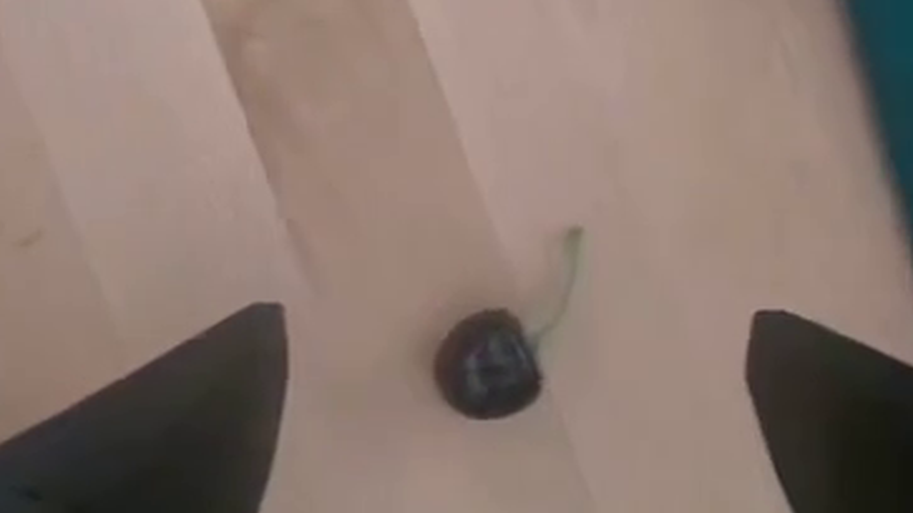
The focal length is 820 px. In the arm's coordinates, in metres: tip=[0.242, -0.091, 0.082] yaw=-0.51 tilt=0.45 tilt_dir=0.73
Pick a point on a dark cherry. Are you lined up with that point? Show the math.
Dark cherry: pixel (489, 375)
Going straight down, the gripper lands at: (431, 326)
Offset right in the picture: about 0.012 m
Offset up in the picture: about -0.011 m
Picture right, in the arm's axes = (cos(yaw), sin(yaw)) = (cos(-0.51), sin(-0.51)) = (0.873, -0.488)
Picture up, in the arm's axes = (-sin(yaw), cos(yaw)) = (0.488, 0.873)
Move = offset right * picture right + offset up * picture up = 0.012 * (0.873, -0.488) + (-0.011) * (0.488, 0.873) = (0.005, -0.015) m
New position = tip + move = (0.242, -0.091) + (0.005, -0.015) = (0.247, -0.106) m
Length of the move = sqrt(0.005^2 + (-0.015)^2) = 0.016 m
Lined up (within 0.02 m)? 0.016 < 0.02, so yes
